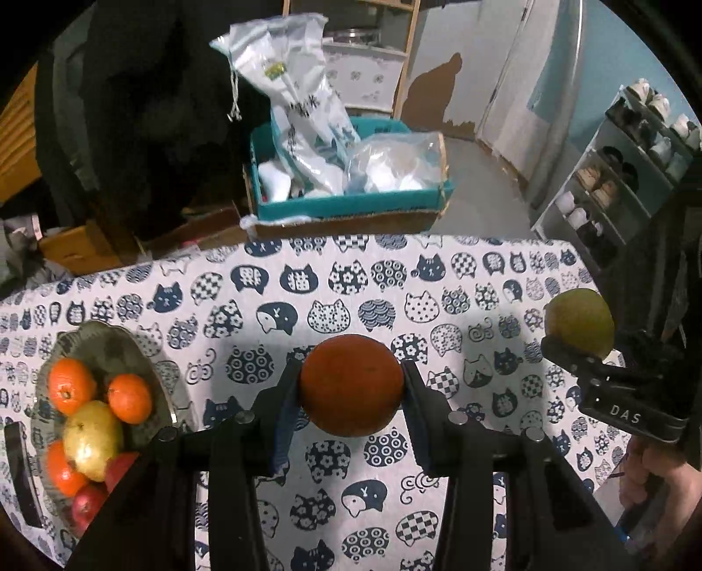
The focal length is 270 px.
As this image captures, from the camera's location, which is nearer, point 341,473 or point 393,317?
point 341,473

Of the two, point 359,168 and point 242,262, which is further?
point 359,168

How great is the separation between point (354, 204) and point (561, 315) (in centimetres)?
33.1

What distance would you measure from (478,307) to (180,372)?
33.4 centimetres

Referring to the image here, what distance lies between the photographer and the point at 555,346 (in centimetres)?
14.3

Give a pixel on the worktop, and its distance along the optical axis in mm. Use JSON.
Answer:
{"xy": [439, 272], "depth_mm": 307}

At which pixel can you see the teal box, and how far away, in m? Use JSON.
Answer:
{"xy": [351, 207], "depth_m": 0.404}

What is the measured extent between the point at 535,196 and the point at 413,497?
59.04 inches

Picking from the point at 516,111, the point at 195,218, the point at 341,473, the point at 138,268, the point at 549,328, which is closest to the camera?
the point at 549,328

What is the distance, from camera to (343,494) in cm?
17.9

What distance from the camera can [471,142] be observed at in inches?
57.74

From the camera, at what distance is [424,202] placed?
440 mm

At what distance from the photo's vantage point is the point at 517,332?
298 mm

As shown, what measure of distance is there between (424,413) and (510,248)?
1.154ft

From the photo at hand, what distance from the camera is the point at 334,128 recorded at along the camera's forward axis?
0.411 m

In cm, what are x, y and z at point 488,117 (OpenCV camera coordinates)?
(90.3, -116.1, 129.3)

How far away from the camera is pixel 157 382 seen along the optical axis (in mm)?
194

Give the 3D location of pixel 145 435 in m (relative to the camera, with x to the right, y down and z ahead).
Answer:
(-0.192, 0.131, 0.175)

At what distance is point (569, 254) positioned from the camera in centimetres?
36.5
